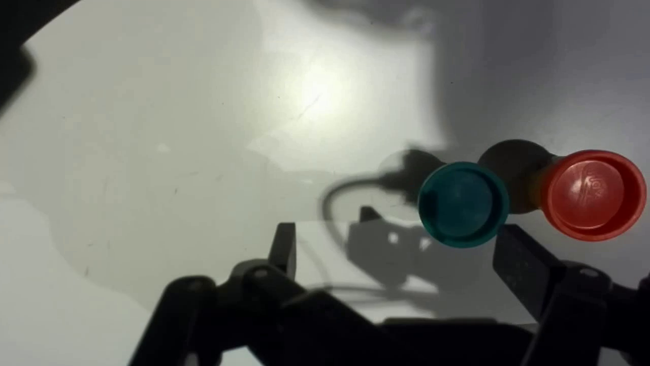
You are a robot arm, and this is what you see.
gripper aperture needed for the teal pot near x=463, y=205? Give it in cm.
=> about 5.1 cm
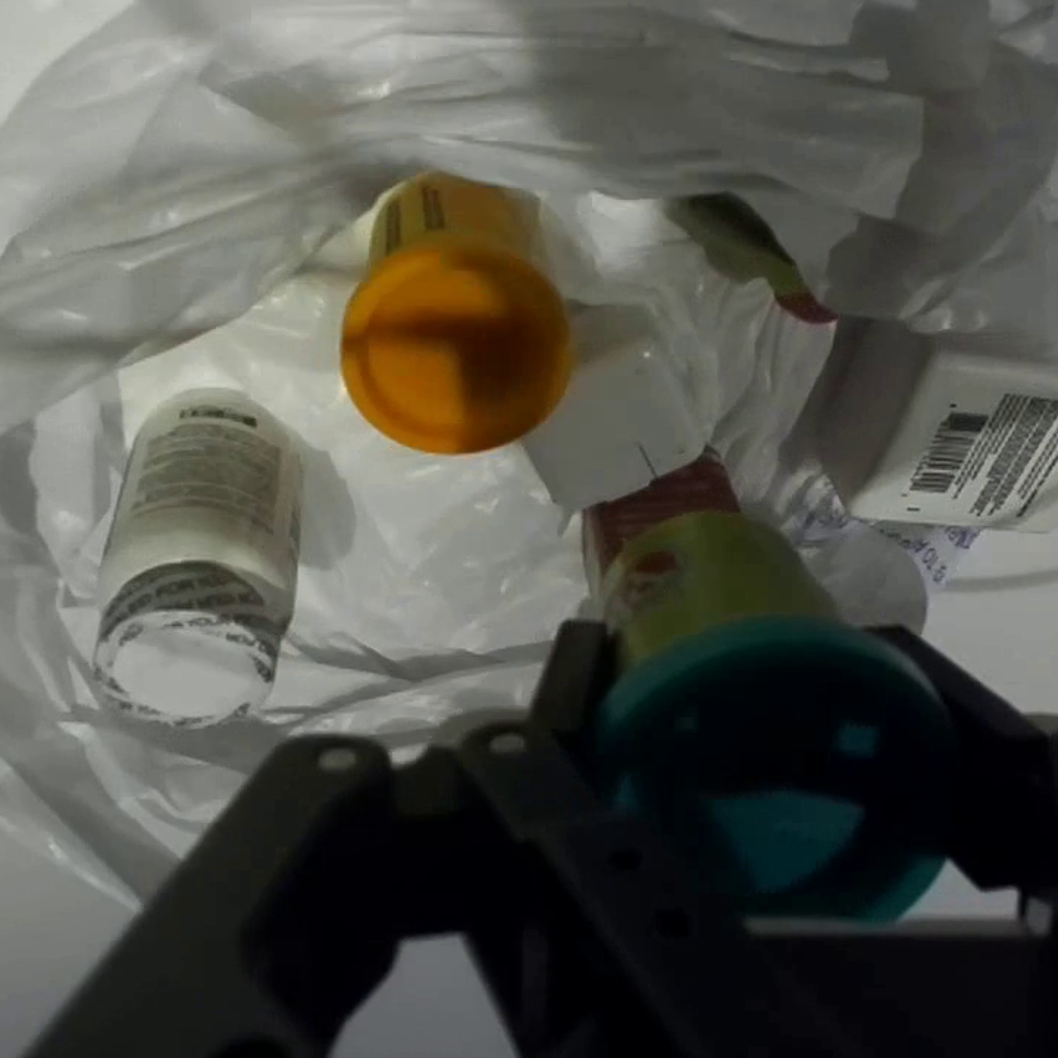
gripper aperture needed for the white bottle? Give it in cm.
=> about 4.4 cm
